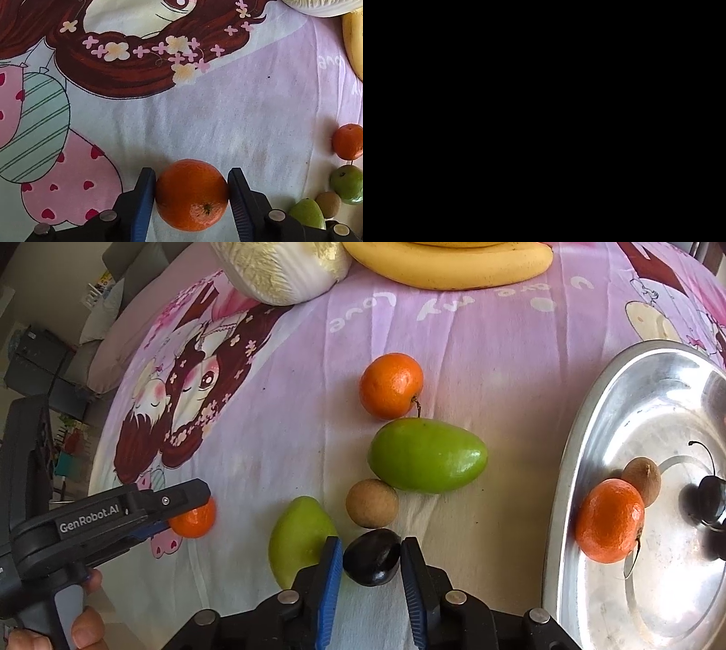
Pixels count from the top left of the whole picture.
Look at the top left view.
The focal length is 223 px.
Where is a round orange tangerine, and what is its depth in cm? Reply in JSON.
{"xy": [192, 196], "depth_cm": 9.9}
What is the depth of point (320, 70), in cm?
18.4
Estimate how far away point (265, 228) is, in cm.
7.2
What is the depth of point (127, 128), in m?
0.131
